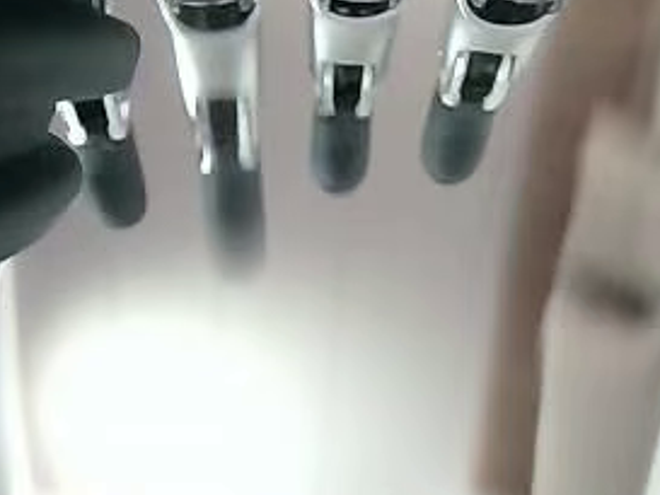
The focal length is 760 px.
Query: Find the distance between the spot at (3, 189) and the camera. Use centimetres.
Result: It's 6.4 cm away.
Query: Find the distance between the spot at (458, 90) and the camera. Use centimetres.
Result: It's 17.2 cm away.
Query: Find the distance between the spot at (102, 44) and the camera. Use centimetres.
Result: It's 7.2 cm away.
